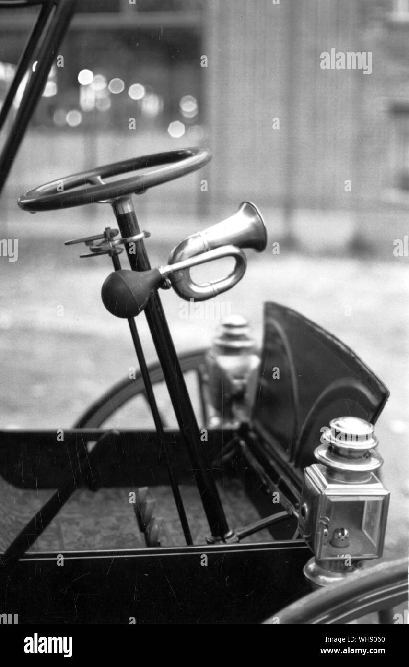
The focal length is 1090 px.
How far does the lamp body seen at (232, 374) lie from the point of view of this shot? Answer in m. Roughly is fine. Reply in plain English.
The estimated depth of the lamp body seen at (232, 374) from the camera is 2.8 m.
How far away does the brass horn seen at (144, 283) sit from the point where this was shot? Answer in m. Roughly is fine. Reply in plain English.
Looking through the camera, the brass horn seen at (144, 283) is about 1.9 m away.
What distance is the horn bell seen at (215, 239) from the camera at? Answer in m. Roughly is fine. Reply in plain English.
The distance between the lens and the horn bell seen at (215, 239) is 2.0 m.
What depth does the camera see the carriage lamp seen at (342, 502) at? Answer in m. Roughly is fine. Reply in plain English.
The z-distance from the camera to the carriage lamp seen at (342, 502) is 1.9 m.
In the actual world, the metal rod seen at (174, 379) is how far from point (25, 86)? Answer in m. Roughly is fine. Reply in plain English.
From the metal rod seen at (174, 379) to point (25, 86) it is 0.6 m.
